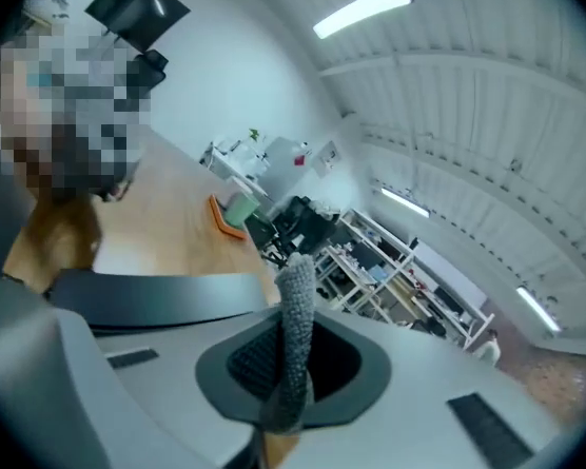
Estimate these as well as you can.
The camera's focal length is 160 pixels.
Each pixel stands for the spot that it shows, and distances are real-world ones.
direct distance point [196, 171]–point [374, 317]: 354.2 cm
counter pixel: [163, 204]
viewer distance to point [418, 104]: 129.1 cm
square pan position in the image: not found
